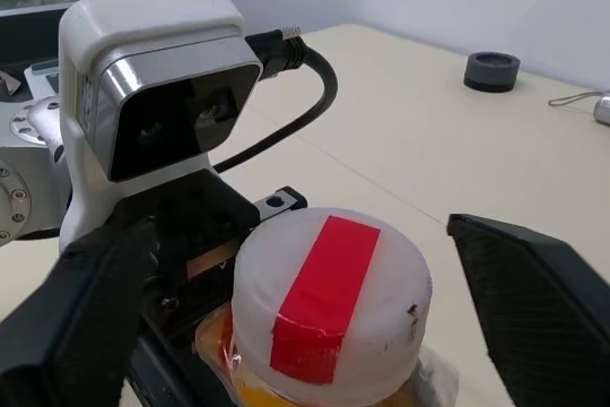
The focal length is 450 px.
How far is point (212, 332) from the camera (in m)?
0.124
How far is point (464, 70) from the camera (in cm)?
67.0
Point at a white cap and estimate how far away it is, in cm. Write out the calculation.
Location: (289, 351)
Endpoints: (233, 299), (425, 318)
Size in the image = √((425 - 233)² + (318 - 299)²) = 193 px
Physical size ≈ 3.9 cm
Distance from the camera = focal length · physical size / size in the image = 450 · 3.9 / 193 = 9.1 cm
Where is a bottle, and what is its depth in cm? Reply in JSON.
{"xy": [314, 345], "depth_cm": 8.1}
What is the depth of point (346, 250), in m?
0.095
